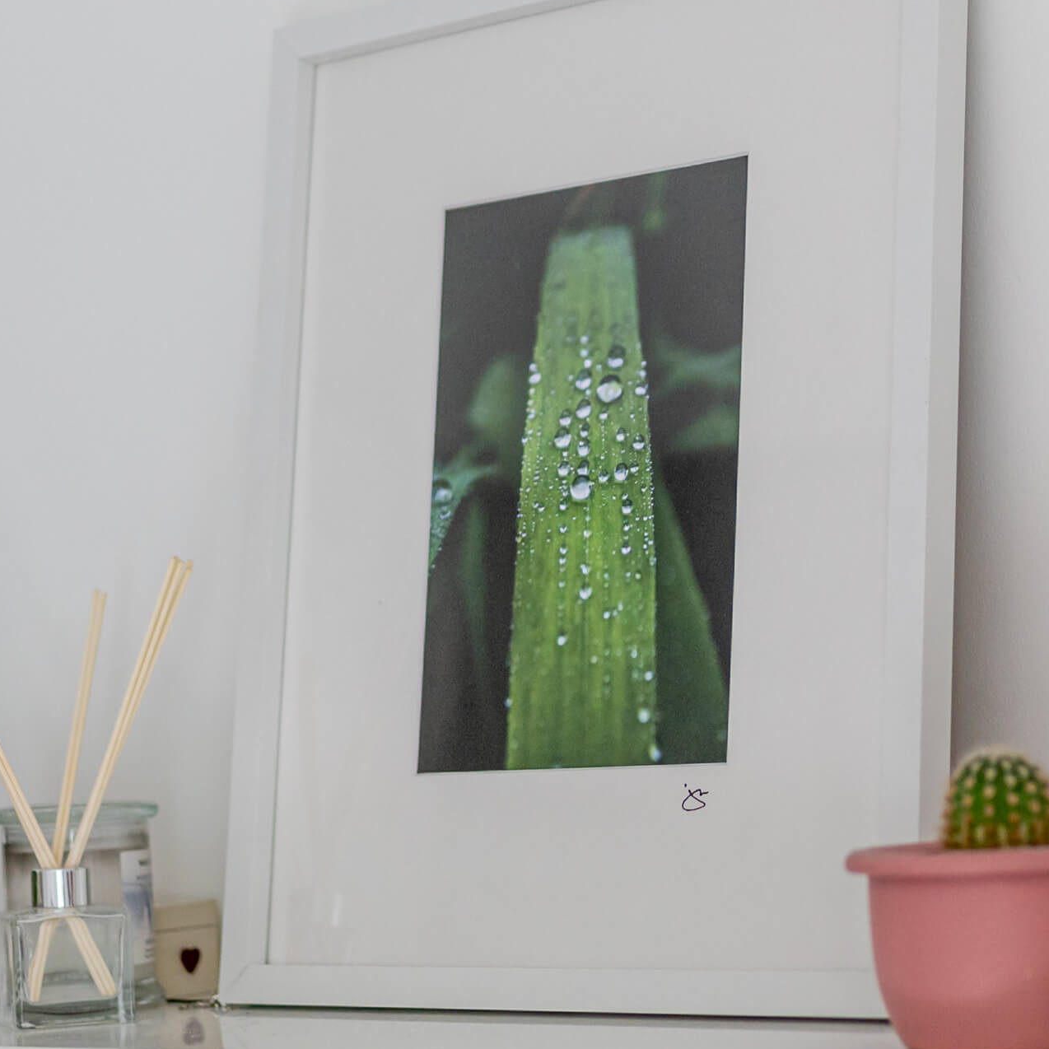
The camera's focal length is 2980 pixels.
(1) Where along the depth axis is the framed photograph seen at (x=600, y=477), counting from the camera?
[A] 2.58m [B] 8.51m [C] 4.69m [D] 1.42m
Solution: [D]
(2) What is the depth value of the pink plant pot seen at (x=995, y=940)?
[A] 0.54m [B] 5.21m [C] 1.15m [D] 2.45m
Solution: [C]
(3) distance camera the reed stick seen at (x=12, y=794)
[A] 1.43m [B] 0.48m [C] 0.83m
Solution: [A]
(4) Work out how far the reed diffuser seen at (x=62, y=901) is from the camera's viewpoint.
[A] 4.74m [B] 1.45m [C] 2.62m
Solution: [B]
